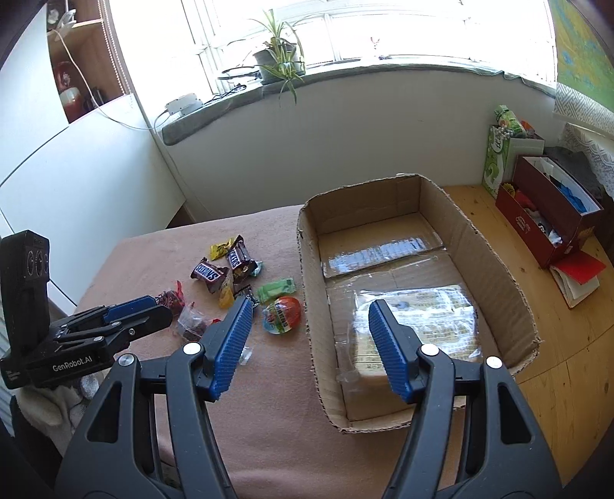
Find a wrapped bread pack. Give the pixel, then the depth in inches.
(418, 322), 6.5 inches

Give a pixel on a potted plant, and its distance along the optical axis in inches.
(278, 57), 16.8 inches

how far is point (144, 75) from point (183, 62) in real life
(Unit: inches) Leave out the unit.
17.8

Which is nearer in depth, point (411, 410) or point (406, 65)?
point (411, 410)

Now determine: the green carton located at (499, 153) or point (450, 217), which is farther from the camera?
green carton located at (499, 153)

